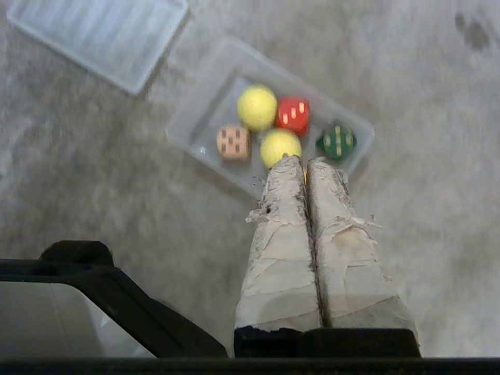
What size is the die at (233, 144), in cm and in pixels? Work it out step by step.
Real span ≈ 5.4 cm
Edge pixels: (233, 125), (233, 160)
Apparent span = 160 − 125 = 35 px
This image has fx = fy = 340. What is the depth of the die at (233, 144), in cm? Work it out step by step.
Distance = focal length × real span ÷ apparent span = 340 × 5.4 ÷ 35 = 52.5 cm
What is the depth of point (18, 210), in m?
0.582
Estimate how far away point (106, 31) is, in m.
0.579
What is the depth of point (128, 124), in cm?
57.6
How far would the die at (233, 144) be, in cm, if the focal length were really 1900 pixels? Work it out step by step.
Distance = focal length × real span ÷ apparent span = 1900 × 5.4 ÷ 35 = 293.1 cm
